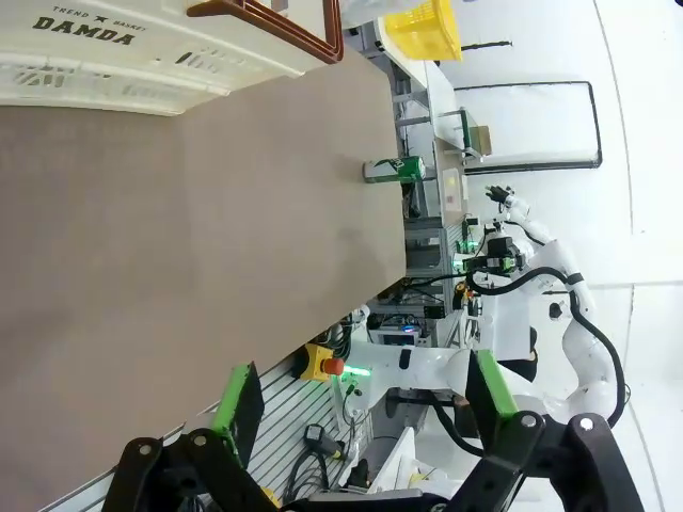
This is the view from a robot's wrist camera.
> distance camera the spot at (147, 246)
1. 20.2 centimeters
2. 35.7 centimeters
2
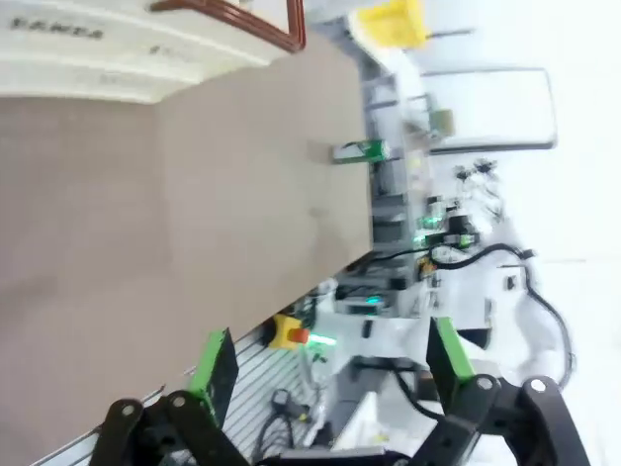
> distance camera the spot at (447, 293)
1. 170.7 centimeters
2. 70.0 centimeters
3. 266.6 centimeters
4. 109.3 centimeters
3
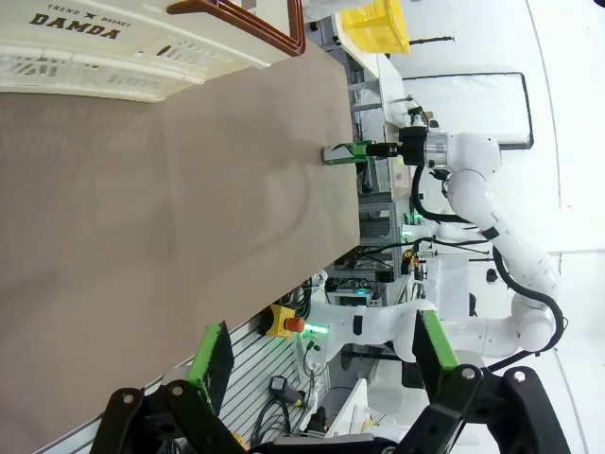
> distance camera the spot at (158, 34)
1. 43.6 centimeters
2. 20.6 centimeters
2
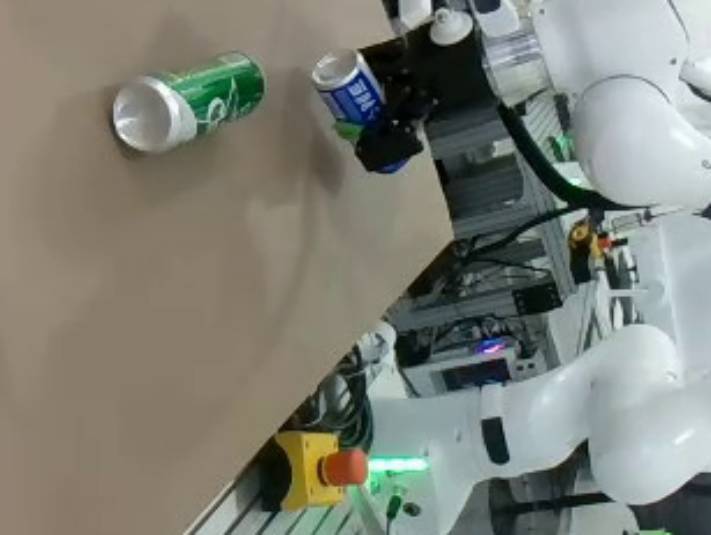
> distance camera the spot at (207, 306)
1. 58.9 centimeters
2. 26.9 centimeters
1
